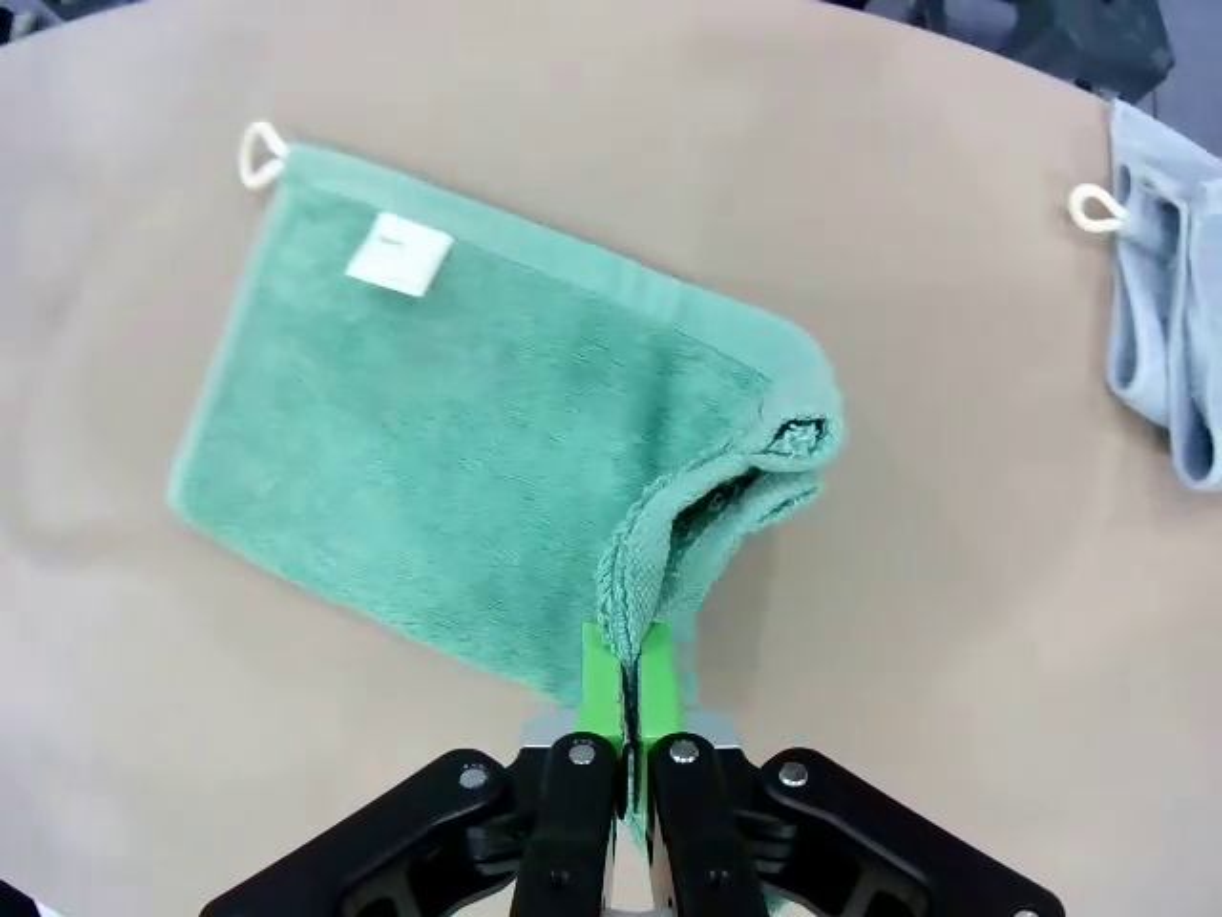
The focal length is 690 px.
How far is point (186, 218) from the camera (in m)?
0.261
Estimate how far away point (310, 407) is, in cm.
27.1
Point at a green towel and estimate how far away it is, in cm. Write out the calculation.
Position in the image: (461, 449)
Opposite edges: (426, 642), (581, 241)
Apparent size = √((581 - 426)² + (642 - 241)²) = 430 px
True size ≈ 17.9 cm
Distance from the camera = focal length · true size / apparent size = 690 · 17.9 / 430 = 28.7 cm
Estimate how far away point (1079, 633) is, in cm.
28.3
